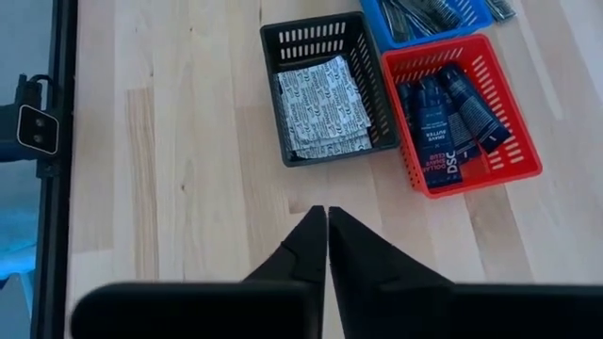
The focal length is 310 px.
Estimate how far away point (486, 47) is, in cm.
30.7
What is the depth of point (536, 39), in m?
0.373
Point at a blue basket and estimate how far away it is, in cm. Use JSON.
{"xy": [480, 14], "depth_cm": 31.9}
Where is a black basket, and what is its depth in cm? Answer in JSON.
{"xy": [302, 42], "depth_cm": 34.1}
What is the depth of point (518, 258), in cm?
31.1
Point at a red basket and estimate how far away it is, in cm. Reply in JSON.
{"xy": [512, 164], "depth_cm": 29.9}
